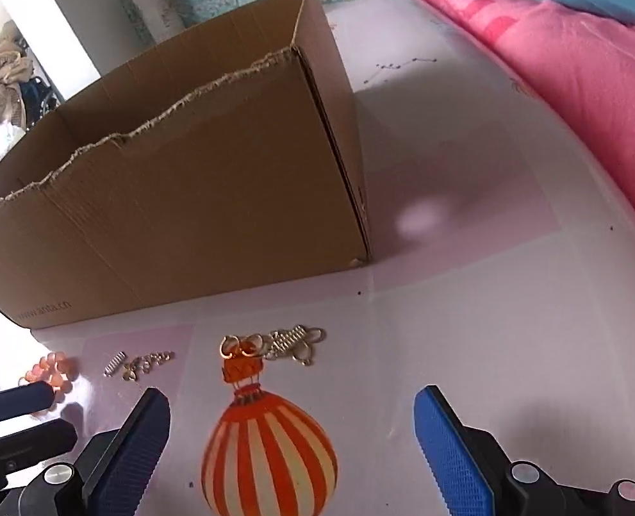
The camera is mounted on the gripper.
closer one (point x=575, y=214, point x=386, y=56) = Point x=575, y=214.
closest between point x=164, y=86 and point x=535, y=295 = Point x=535, y=295.
point x=554, y=292 depth (from camera) = 14.4 cm.
point x=43, y=232 z-depth = 18.1 cm.
point x=71, y=482 distance to camera = 6.0 cm.
